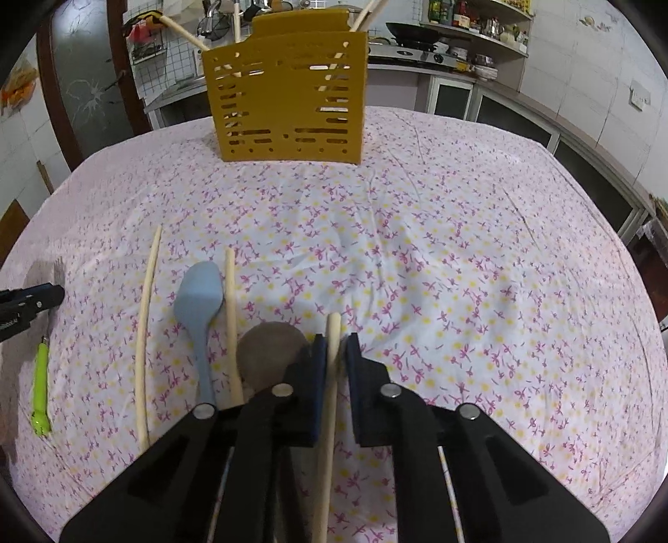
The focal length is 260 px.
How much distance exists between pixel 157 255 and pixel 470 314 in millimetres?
220

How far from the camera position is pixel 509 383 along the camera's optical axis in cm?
10.7

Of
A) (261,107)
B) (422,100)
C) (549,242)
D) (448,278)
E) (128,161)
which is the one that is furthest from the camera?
(422,100)

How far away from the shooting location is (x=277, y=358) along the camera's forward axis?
0.381 ft

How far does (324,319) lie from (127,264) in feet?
0.546

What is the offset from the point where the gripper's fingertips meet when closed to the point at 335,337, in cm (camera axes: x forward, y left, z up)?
(-0.5, 0.1, 0.5)

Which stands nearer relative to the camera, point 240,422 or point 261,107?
point 240,422

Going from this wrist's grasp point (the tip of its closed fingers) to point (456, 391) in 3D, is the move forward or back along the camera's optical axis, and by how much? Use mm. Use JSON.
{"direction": "back", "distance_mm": 22}

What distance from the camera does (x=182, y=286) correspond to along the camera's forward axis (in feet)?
0.475

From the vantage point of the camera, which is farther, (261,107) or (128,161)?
(128,161)

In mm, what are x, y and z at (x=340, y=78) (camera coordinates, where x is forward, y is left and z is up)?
(169, -4, 164)

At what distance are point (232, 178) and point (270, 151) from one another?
4.8cm

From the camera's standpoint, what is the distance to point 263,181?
0.212 meters

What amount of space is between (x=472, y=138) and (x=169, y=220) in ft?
1.271

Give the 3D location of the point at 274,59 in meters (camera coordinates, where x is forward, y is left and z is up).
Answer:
(0.157, 0.052, 0.182)

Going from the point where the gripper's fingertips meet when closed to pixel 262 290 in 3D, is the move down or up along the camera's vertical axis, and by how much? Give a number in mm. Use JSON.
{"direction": "up", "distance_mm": 27}

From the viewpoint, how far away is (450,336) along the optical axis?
0.415 feet

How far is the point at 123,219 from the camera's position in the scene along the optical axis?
0.630 ft

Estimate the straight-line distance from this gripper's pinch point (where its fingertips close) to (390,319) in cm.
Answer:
3.2

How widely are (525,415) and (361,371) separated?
101 mm

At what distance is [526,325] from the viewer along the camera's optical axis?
0.126 metres

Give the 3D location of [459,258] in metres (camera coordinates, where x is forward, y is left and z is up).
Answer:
(0.158, -0.084, 0.011)

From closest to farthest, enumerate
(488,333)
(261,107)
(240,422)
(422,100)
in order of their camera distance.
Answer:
(240,422)
(488,333)
(261,107)
(422,100)

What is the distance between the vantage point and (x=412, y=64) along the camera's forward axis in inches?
32.78

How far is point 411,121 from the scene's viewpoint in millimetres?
312

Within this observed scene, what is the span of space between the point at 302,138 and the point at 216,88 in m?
0.104

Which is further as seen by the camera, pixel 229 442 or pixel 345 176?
pixel 345 176
